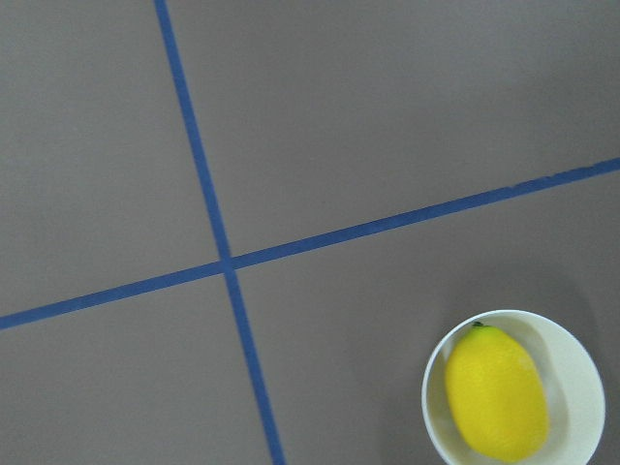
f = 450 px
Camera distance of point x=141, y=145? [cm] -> 37.0
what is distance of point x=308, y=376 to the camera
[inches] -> 13.7
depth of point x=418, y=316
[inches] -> 13.8
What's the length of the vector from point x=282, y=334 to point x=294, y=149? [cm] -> 14.8
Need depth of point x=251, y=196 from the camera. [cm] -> 36.4
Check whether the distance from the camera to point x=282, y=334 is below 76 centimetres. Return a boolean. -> True
